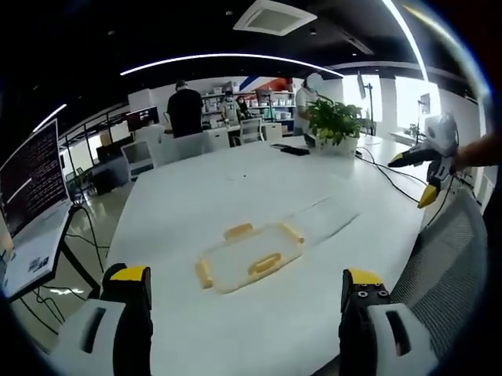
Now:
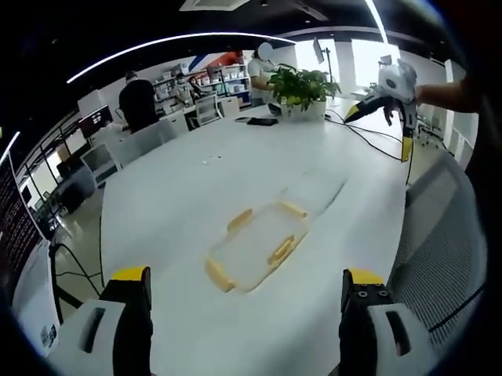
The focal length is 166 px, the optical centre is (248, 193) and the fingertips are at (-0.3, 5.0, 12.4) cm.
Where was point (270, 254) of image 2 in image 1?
[251, 264]
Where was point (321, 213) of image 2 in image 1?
[321, 241]
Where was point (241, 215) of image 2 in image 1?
[240, 226]
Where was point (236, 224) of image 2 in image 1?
[235, 234]
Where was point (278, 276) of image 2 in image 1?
[257, 287]
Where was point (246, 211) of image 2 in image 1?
[245, 225]
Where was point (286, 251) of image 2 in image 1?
[270, 267]
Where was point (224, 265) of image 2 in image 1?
[211, 266]
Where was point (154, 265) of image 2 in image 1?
[154, 254]
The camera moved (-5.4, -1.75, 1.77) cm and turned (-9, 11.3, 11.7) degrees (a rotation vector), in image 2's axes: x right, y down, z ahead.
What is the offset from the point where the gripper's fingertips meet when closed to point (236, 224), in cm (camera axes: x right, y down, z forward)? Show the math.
Same point in image 1: (235, 234)
Lens distortion: small
Without the rotation = (235, 234) rotated by (9, -11.3, -11.7) degrees = (208, 213)
Parallax in x = 208 − 236 = -28 px
Pixels from centre = 208 − 248 = -40 px
Depth = (focal length × move right − pixels from centre × move ahead) ÷ parallax = (166 × (-5.4) − (-40) × 1.77) ÷ (-28) = (-896.4 − (-70.8)) ÷ (-28) = -825.6 ÷ (-28) = 29.5 cm
Right of the camera = (x − centre x) × depth ÷ focal length = (236 − 248) × 29.5 ÷ 166 = -2.1 cm
Down from the camera = (y − centre y) × depth ÷ focal length = (224 − 193) × 29.5 ÷ 166 = 5.5 cm
From the fingertips = (right, down, depth) − fingertips = (-2.1, 5.5, 29.5) − (-0.3, 5.0, 12.4) = (-1.8, 0.5, 17.1) cm
Between the fingers? no
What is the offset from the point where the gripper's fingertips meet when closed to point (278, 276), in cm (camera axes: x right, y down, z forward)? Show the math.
Same point in image 1: (257, 287)
Lens distortion: significant, but it mostly cancels in the depth
Without the rotation = (257, 287) rotated by (9, -11.3, -11.7) degrees = (240, 255)
Parallax in x = 240 − 278 = -38 px
Pixels from centre = 240 − 248 = -8 px
Depth = (focal length × move right − pixels from centre × move ahead) ÷ parallax = (166 × (-5.4) − (-8) × 1.77) ÷ (-38) = (-896.4 − (-14.16)) ÷ (-38) = -882.24 ÷ (-38) = 23.2 cm
Right of the camera ≈ 4.7 cm
Down from the camera ≈ 12.8 cm
From the fingertips = (right, down, depth) − fingertips = (4.7, 12.8, 23.2) − (-0.3, 5.0, 12.4) = (5.0, 7.8, 10.8) cm
Between the fingers? no
